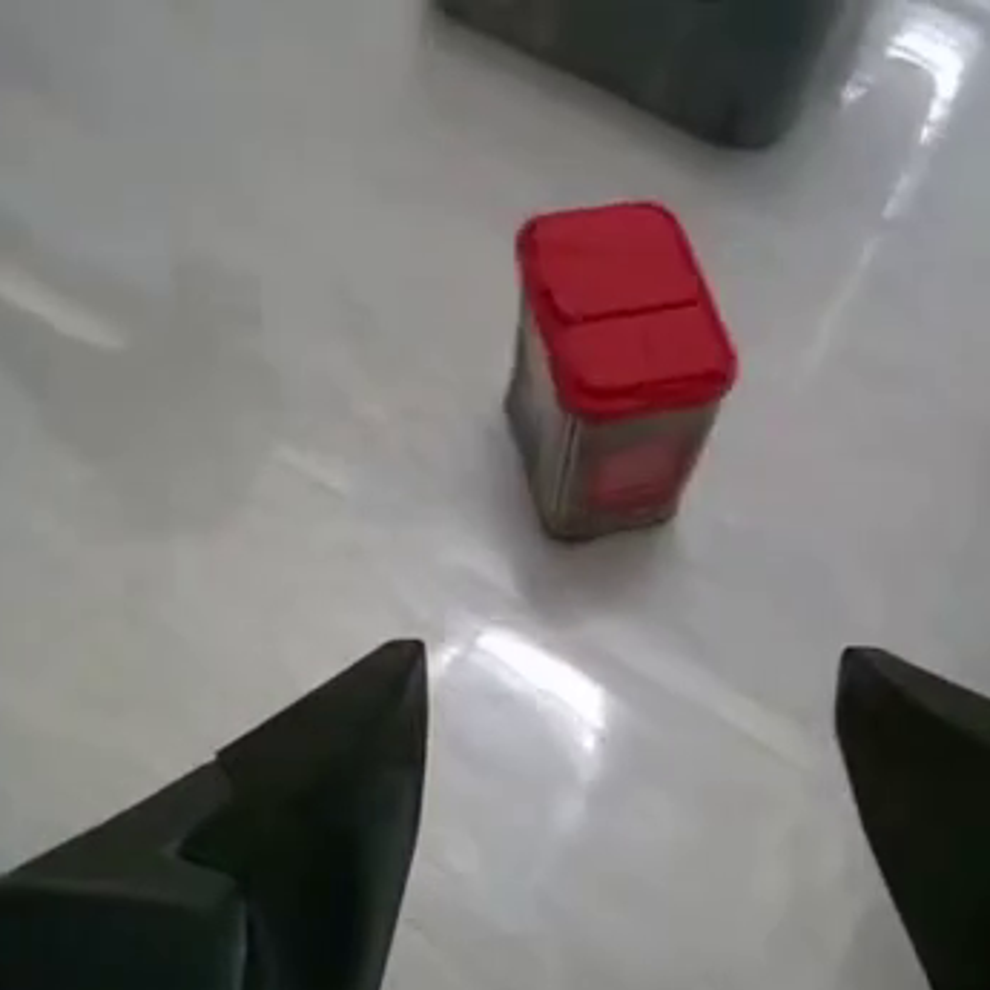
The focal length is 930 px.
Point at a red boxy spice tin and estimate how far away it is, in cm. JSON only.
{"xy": [624, 374], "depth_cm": 23.5}
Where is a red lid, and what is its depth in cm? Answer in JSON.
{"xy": [615, 291], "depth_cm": 24.1}
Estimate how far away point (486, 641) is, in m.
0.283
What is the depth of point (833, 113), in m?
0.401
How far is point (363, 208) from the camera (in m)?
0.355
